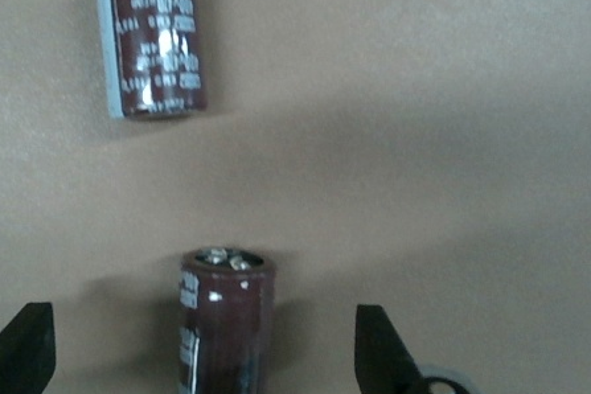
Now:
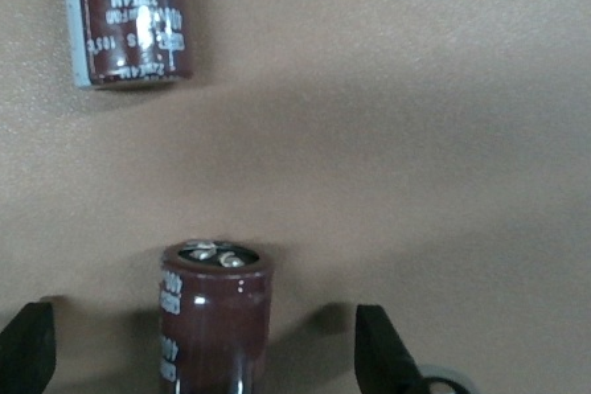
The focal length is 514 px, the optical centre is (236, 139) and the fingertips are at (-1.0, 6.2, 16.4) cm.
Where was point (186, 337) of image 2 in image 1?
[202, 328]
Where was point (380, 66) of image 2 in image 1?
[367, 97]
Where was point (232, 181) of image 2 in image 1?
[240, 196]
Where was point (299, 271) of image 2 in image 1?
[299, 274]
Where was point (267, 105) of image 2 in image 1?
[270, 131]
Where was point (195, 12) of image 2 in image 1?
[208, 52]
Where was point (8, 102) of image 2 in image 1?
[49, 129]
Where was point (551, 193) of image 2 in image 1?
[520, 207]
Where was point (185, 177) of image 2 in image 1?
[200, 193]
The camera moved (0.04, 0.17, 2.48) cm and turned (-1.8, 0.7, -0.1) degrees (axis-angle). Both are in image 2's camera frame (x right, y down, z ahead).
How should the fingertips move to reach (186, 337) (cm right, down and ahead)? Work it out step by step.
Same point in image 1: (202, 328)
Lens distortion: small
With the camera's turn undone = (202, 328) rotated by (1.8, -0.7, 0.1) degrees = (196, 310)
Parallax in y = 310 - 337 = -27 px
Pixels from centre = 310 - 139 = 171 px
Depth = (focal length · move down - pixels from centre · move ahead) / parallax = (514 · 0.17 - 171 · 2.48) / (-27) = (87.38 - 424.08) / (-27) = -336.7 / (-27) = 12.5 cm
Right of the camera = (x - centre x) · depth / focal length = (186 - 236) · 12.5 / 514 = -1.2 cm
Down from the camera = (y - centre y) · depth / focal length = (337 - 139) · 12.5 / 514 = 4.8 cm
From the fingertips = (right, down, depth) - fingertips = (-1.2, 4.8, 12.5) - (-1.0, 6.2, 16.4) = (-0.2, -1.4, -3.9) cm
Would closing now pinch that exact spot? maybe
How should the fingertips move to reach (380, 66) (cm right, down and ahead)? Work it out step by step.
Same point in image 1: (367, 97)
Lens distortion: small
With the camera's turn undone = (367, 97) rotated by (1.8, -0.7, 0.1) degrees = (361, 81)
Parallax in x = 361 - 380 = -19 px
Pixels from centre = 361 - 236 = 125 px
Depth = (focal length · move right - pixels from centre · move ahead) / parallax = (514 · 0.04 - 125 · 2.48) / (-19) = (20.56 - 310) / (-19) = -289.44 / (-19) = 15.2 cm
Right of the camera = (x - centre x) · depth / focal length = (380 - 236) · 15.2 / 514 = 4.3 cm
Down from the camera = (y - centre y) · depth / focal length = (66 - 139) · 15.2 / 514 = -2.2 cm
From the fingertips = (right, down, depth) - fingertips = (4.3, -2.2, 15.2) - (-1.0, 6.2, 16.4) = (5.3, -8.4, -1.2) cm
Would closing now pinch that exact spot? no
